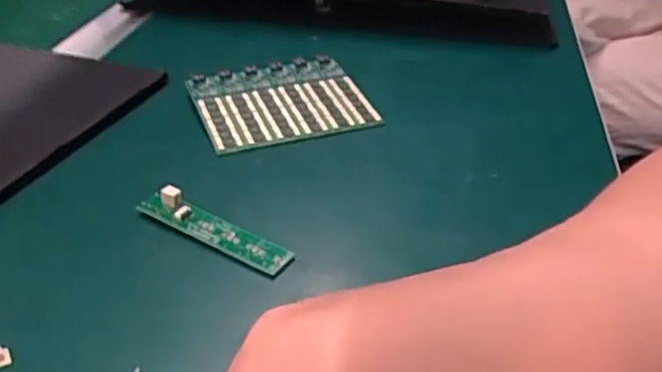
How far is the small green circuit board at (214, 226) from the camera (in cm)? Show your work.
Edges: (151, 196), (288, 263)
Actual size ≈ 7.2 cm
Size in the image = √((288 - 151)² + (263 - 196)²) = 153 px
Focal length ≈ 660 px
Distance = focal length × actual size / size in the image = 660 × 7.2 / 153 = 31.1 cm
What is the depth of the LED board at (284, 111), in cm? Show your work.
Edges: (199, 117), (359, 88)
Actual size ≈ 10.2 cm
Size in the image = √((359 - 199)² + (117 - 88)²) = 163 px
Distance = focal length × actual size / size in the image = 660 × 10.2 / 163 = 41.3 cm
